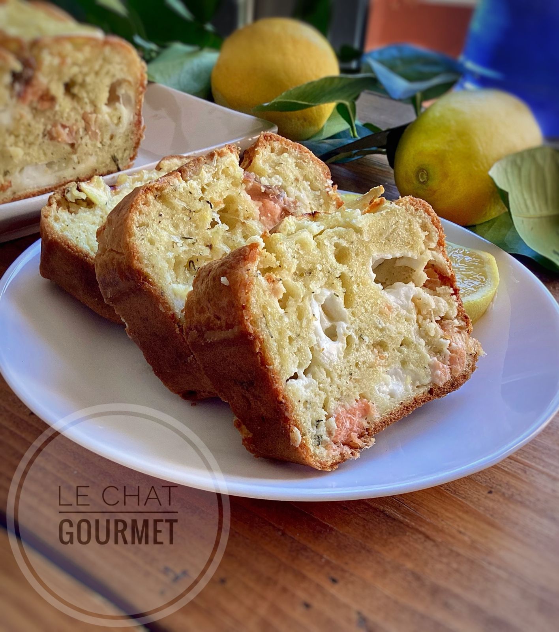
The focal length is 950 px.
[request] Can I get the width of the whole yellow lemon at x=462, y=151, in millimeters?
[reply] 64 millimeters
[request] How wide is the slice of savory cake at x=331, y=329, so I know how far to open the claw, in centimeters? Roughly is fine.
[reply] 10 centimeters
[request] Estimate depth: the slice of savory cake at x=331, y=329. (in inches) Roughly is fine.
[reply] 14 inches
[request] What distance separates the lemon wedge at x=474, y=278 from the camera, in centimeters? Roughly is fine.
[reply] 41 centimeters
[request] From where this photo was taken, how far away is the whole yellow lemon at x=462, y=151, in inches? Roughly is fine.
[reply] 18 inches
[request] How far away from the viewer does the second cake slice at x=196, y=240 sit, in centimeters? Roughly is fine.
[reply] 37 centimeters
